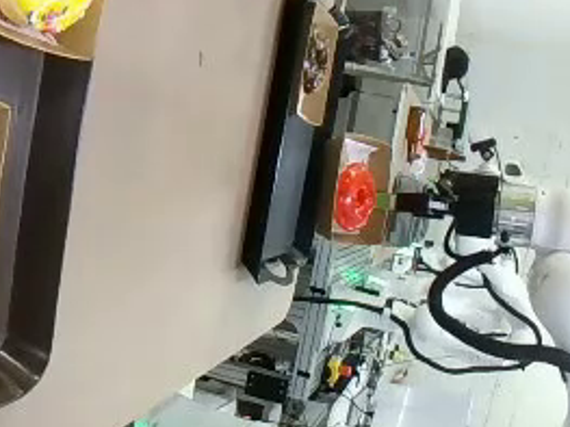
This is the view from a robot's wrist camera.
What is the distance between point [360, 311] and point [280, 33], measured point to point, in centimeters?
I get 198.9 centimeters.
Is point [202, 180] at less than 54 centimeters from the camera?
Nope.
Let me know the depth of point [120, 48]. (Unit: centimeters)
It's 57.1 centimeters away.
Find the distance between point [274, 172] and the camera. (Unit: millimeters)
955 millimeters, roughly.
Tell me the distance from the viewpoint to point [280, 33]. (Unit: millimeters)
The depth is 942 millimeters.
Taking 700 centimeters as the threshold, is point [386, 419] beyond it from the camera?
Nope.
